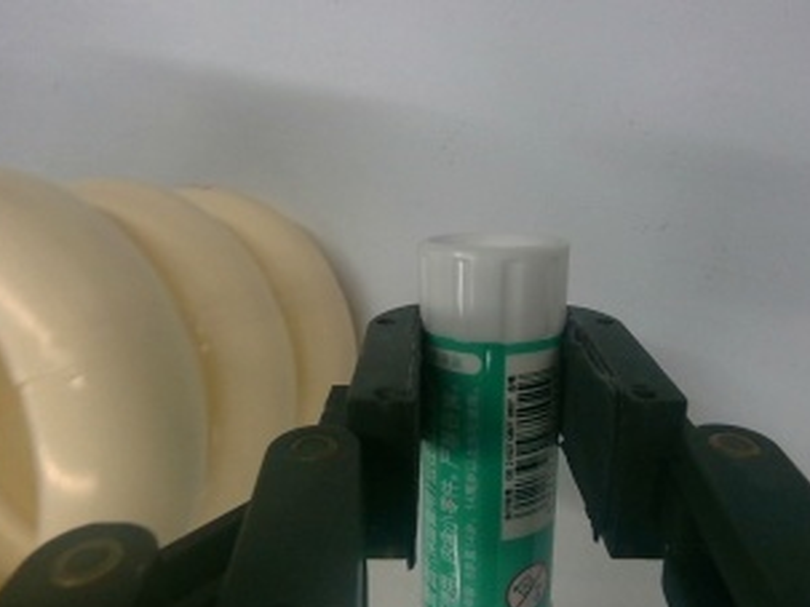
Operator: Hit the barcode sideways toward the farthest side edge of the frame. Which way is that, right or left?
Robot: Left.
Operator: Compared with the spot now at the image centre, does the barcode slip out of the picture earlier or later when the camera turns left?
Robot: Earlier.
